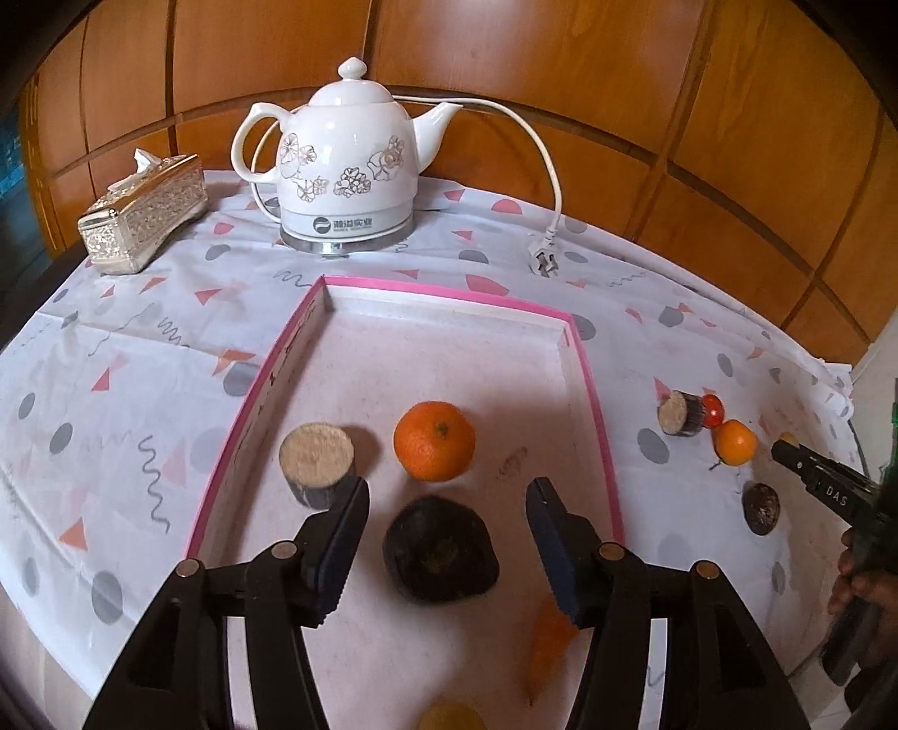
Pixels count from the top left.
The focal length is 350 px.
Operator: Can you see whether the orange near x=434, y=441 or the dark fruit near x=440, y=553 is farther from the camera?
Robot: the orange
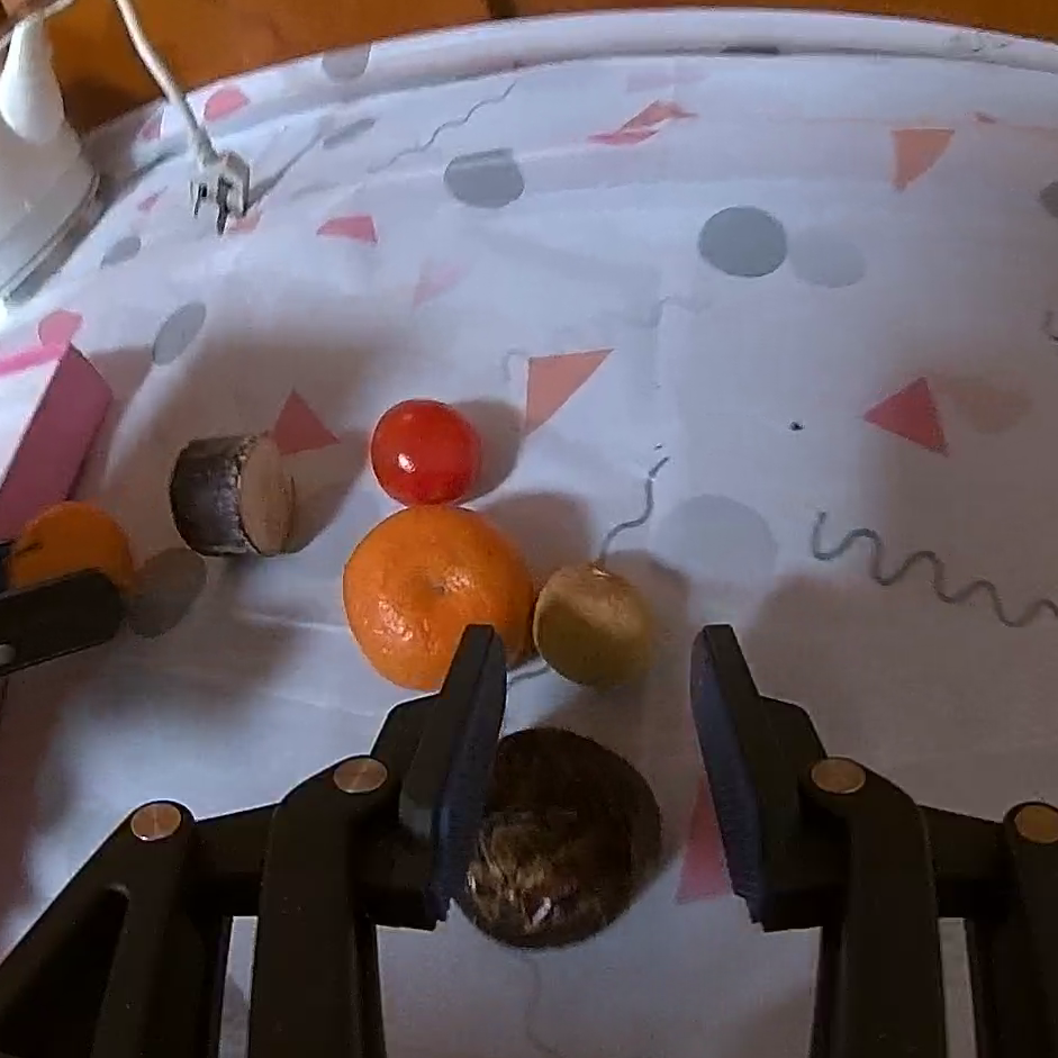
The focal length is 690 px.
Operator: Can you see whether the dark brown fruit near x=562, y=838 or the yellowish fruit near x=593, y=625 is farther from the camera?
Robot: the yellowish fruit
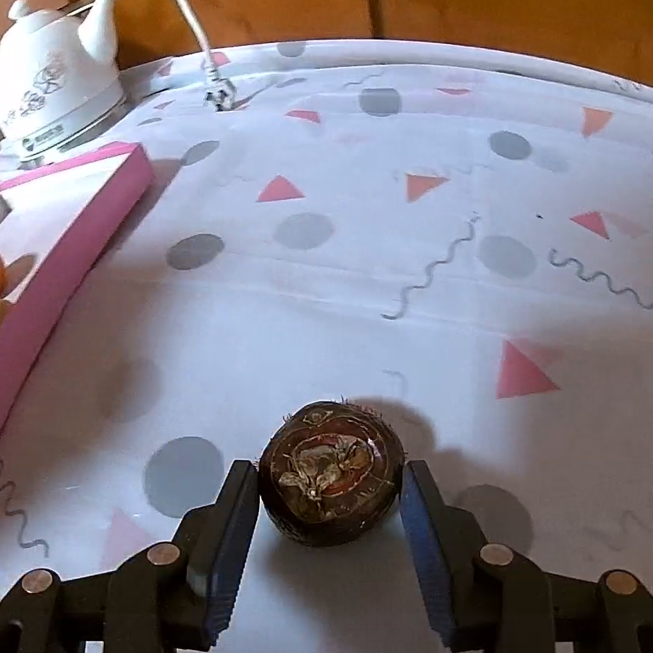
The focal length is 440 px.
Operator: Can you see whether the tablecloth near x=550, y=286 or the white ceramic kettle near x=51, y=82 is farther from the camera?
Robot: the white ceramic kettle
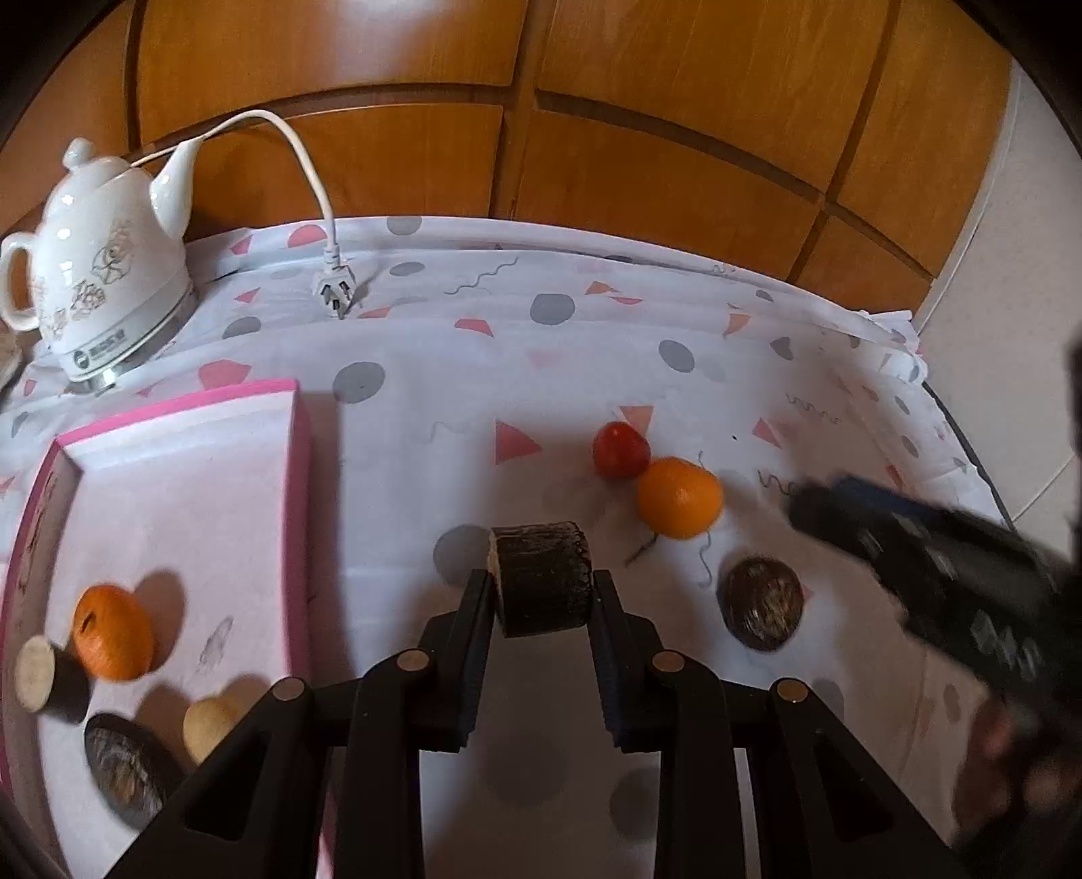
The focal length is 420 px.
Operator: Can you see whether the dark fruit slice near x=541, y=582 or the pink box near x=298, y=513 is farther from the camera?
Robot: the pink box
